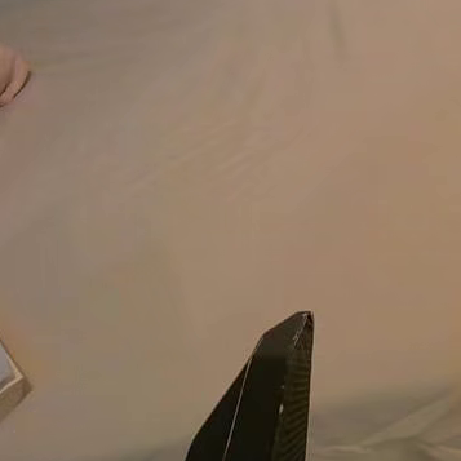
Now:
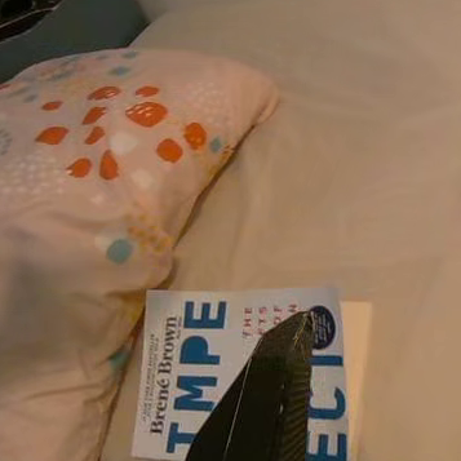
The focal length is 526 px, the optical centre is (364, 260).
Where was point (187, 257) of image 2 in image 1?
out of view
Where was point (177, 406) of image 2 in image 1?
out of view
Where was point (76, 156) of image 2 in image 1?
out of view
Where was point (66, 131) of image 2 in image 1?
out of view
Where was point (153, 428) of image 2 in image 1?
out of view
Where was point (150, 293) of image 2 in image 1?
out of view
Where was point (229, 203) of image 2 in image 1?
out of view
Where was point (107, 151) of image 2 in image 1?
out of view
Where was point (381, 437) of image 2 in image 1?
[85, 371]
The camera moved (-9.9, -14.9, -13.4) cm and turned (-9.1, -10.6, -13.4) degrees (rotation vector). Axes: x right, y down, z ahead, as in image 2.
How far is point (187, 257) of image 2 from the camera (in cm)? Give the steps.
In image 1: out of view, so can't triangulate
Depth by eye ≈ 56.3 cm
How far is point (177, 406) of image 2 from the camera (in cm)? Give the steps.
In image 1: out of view, so can't triangulate
Depth by eye ≈ 44.3 cm
